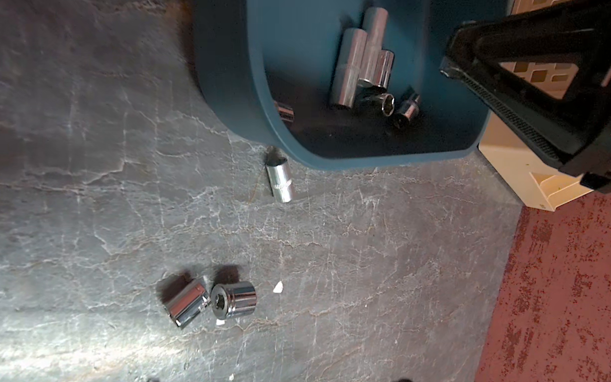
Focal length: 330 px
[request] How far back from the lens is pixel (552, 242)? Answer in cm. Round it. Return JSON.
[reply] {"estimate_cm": 71}
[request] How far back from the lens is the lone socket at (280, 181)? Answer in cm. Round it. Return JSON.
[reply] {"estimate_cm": 21}
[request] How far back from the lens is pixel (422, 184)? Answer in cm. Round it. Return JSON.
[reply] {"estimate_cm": 38}
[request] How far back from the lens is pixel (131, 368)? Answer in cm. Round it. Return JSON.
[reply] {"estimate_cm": 16}
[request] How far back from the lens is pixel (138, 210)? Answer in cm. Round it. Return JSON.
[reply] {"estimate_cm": 16}
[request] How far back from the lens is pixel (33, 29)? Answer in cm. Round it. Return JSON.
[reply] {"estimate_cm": 12}
